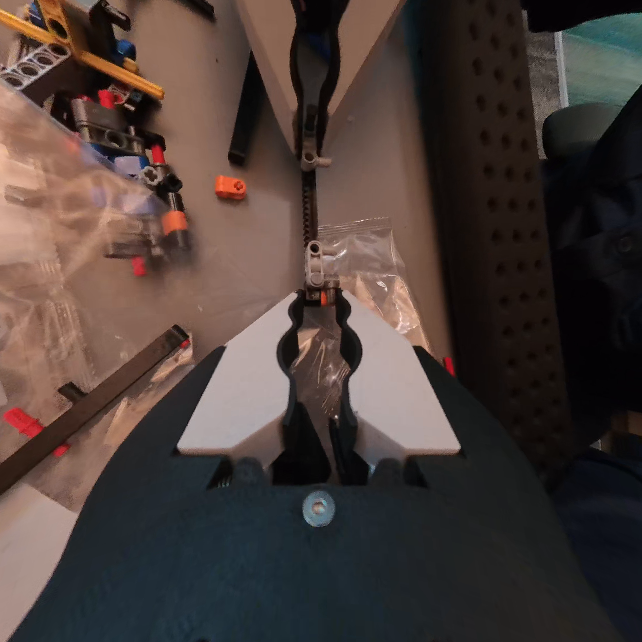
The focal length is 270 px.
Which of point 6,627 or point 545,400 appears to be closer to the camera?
point 6,627

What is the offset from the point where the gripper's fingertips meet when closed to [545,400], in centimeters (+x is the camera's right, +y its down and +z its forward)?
(16.8, 7.5, 5.0)

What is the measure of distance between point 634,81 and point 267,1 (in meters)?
2.553

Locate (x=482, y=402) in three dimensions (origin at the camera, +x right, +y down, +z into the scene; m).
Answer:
(0.112, 0.057, 0.188)

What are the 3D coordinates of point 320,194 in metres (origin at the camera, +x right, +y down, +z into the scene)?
(-0.001, -0.076, 0.163)

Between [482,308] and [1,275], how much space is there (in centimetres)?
25.2

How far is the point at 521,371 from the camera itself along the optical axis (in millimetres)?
192

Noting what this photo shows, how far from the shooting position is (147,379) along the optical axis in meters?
0.120

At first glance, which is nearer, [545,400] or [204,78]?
[204,78]

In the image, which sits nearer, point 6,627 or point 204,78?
point 6,627

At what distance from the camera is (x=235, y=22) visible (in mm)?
146

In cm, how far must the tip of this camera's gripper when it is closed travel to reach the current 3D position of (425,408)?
9.3

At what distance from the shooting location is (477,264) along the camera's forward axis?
18.0cm

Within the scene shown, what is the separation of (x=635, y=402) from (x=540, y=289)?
27.6cm

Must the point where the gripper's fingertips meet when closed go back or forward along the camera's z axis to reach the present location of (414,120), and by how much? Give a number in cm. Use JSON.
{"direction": "forward", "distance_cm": 3.4}

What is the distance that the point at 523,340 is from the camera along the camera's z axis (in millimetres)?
193

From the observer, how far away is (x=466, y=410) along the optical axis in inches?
2.81

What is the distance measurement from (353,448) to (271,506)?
0.102 ft

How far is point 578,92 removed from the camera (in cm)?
134.3

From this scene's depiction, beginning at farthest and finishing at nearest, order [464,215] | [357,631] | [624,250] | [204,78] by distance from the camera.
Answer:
[624,250], [464,215], [204,78], [357,631]

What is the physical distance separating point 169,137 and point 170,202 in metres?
0.046

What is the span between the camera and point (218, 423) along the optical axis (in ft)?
0.224

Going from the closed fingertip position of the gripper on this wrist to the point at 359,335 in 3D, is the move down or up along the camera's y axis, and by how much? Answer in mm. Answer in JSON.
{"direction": "down", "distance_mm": 21}

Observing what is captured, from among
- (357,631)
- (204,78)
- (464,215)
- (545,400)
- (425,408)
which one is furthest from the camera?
(545,400)

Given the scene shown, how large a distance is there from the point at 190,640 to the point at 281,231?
0.152 meters

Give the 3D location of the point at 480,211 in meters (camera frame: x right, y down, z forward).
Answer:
(0.106, -0.072, 0.178)

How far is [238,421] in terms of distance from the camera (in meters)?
0.069
